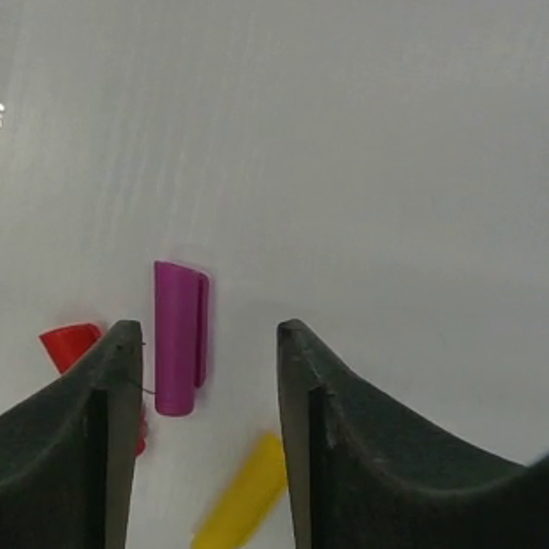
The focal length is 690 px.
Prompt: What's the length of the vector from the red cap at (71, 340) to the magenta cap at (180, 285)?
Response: Roughly 1.3 inches.

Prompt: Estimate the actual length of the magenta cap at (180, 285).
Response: Roughly 1.6 inches.

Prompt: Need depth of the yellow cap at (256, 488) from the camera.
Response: Roughly 7.5 inches.

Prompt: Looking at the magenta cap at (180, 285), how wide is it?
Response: Roughly 0.6 inches.

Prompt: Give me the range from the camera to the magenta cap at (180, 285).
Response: Roughly 7.2 inches.

